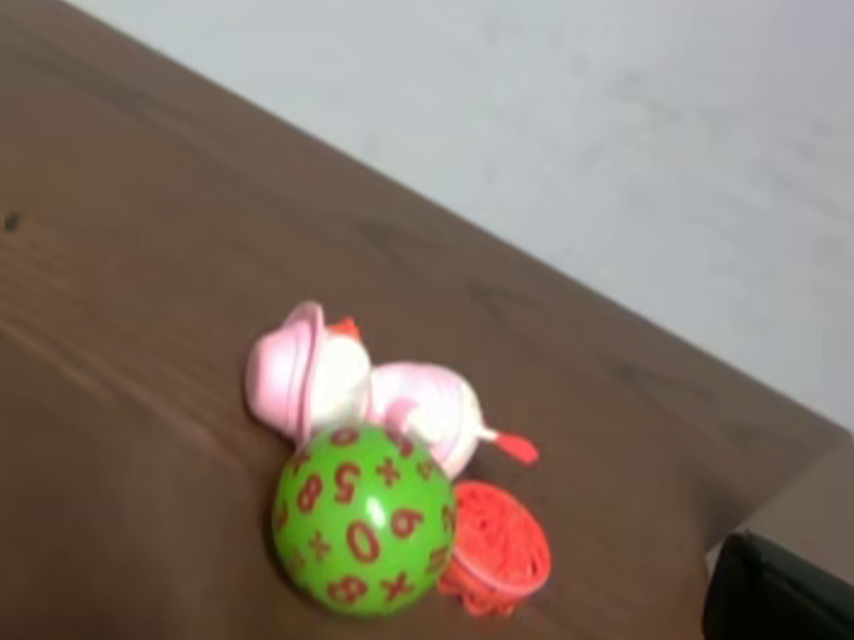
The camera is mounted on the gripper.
<question>Is the gripper more to the left than the green ball seen at <365, 520> is?</question>
<answer>Yes</answer>
<question>How far from the camera would you say the green ball seen at <365, 520> is? Roughly is fine.</question>
<answer>25 centimetres</answer>
